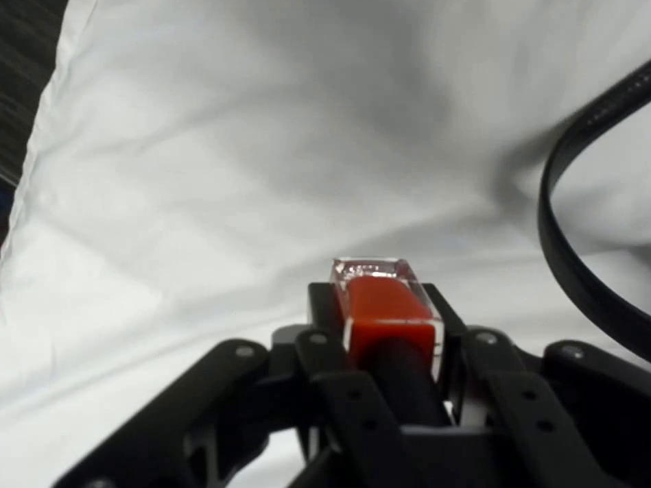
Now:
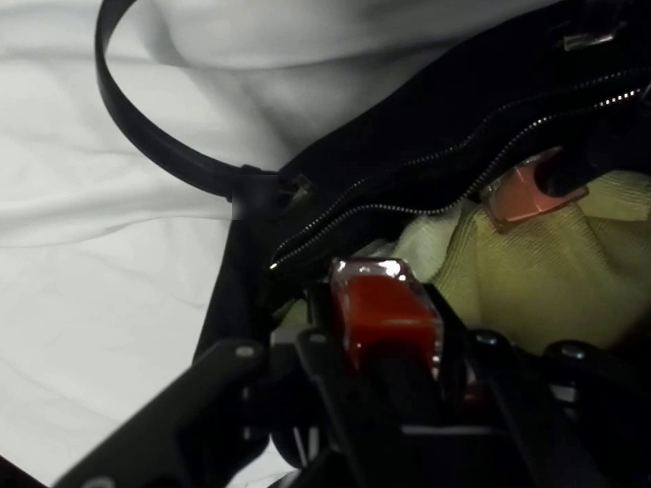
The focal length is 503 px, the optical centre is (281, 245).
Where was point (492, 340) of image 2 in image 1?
on the gripper
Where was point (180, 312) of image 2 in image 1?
out of view
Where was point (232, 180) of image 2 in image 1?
out of view
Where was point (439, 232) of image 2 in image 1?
out of view
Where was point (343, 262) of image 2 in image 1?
moved
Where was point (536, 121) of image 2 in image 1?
out of view
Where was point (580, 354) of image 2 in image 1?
on the gripper
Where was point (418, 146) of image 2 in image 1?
out of view
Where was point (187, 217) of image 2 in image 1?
hidden
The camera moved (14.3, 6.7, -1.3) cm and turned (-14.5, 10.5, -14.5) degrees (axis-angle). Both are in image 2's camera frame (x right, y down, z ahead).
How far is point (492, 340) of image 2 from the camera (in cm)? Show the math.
In image 1: it moves with the camera, so can't triangulate
Depth by eye ≈ 12.6 cm
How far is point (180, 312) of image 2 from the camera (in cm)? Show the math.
In image 1: out of view, so can't triangulate
Depth by eye ≈ 39.6 cm
